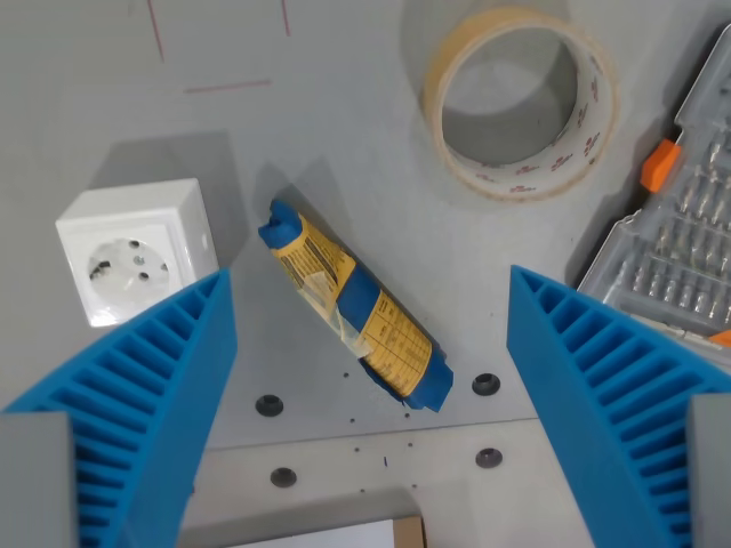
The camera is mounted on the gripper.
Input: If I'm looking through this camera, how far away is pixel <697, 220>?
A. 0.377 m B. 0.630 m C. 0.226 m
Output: A
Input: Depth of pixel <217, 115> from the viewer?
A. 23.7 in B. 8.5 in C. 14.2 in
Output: C
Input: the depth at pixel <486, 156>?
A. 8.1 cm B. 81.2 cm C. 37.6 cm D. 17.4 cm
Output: C
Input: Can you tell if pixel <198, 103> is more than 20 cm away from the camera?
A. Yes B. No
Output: A
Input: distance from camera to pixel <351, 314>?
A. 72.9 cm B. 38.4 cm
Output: B
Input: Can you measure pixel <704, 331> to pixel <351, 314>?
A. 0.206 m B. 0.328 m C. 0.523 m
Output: A
